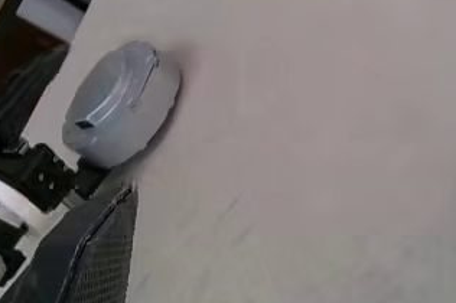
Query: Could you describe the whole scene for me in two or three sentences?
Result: A pale, mostly empty surface fills much of the view. On the left, a round grey object that looks like a lid or shallow cap lies close to black gripper parts, one of which has a textured, mesh-like face. Some dark, blurry shapes can be seen in the upper left corner.
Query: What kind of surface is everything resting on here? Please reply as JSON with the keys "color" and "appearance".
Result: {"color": "pale greyish white", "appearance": "plain and mostly bare, with some faint smudges"}
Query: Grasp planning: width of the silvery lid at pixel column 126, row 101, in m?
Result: 0.084
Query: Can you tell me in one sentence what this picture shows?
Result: A round, greyish lid-like object sits on a pale surface, right beside the dark parts of a gripper.
